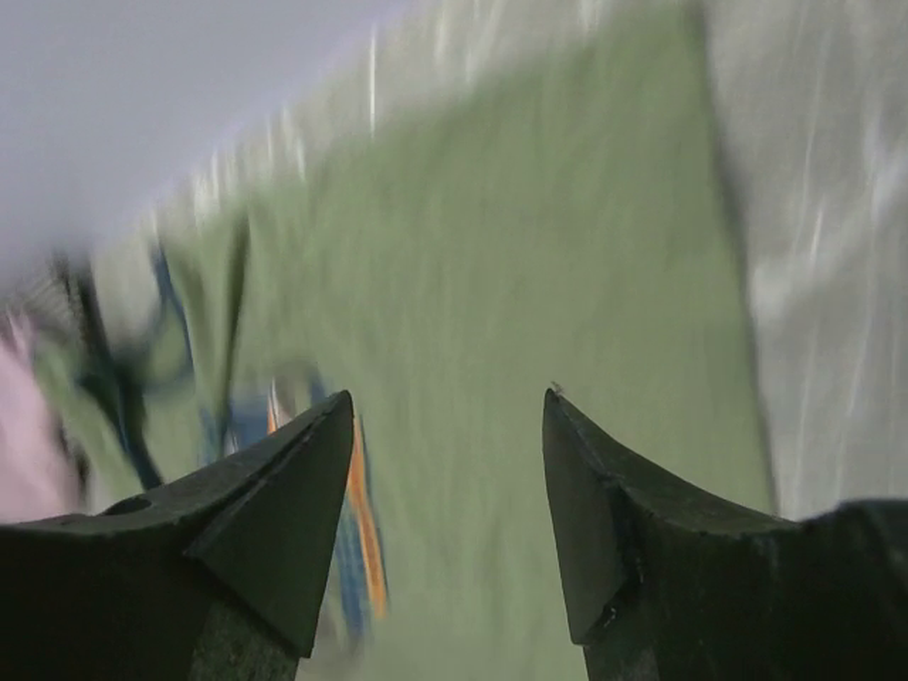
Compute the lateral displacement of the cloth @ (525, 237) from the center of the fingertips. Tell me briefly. My estimate is 4 centimetres right.
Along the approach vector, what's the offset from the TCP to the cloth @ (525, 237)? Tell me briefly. Roughly 16 centimetres.
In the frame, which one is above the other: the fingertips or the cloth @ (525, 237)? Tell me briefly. In the frame, the cloth @ (525, 237) is above the fingertips.
